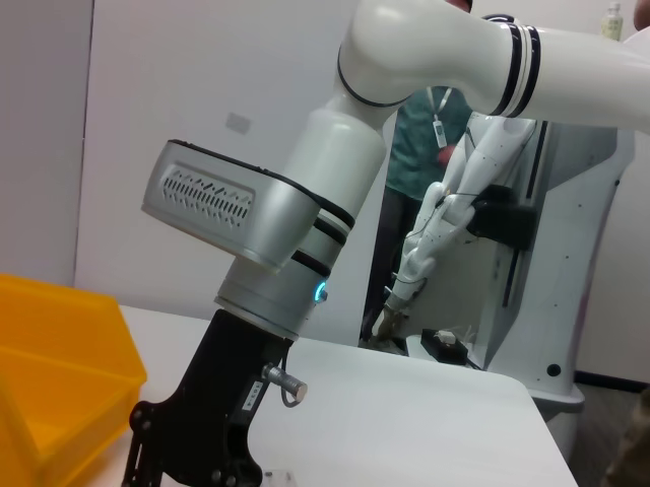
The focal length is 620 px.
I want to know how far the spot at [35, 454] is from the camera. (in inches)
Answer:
Roughly 15 inches from the viewpoint.
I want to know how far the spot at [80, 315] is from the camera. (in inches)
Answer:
Roughly 20 inches from the viewpoint.
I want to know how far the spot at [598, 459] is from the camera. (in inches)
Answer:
Roughly 90 inches from the viewpoint.
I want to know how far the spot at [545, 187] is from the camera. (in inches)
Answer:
Roughly 76 inches from the viewpoint.
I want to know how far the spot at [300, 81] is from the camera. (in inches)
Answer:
Roughly 31 inches from the viewpoint.
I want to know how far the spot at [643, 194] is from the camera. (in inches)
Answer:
Roughly 108 inches from the viewpoint.
